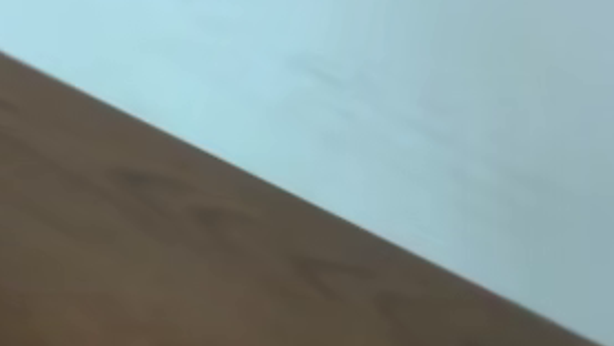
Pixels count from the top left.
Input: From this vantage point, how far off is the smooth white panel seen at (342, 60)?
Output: About 72.5 centimetres.
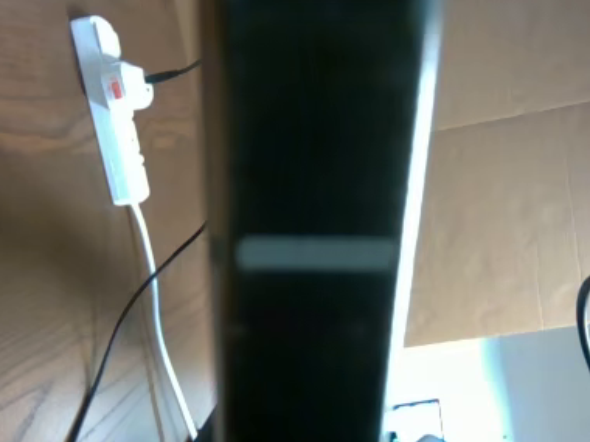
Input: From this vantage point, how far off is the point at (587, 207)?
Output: About 90.0 centimetres.
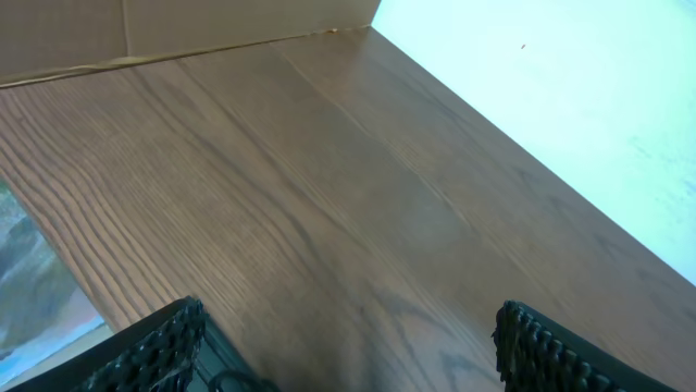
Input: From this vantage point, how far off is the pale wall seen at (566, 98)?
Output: About 71.1 centimetres.
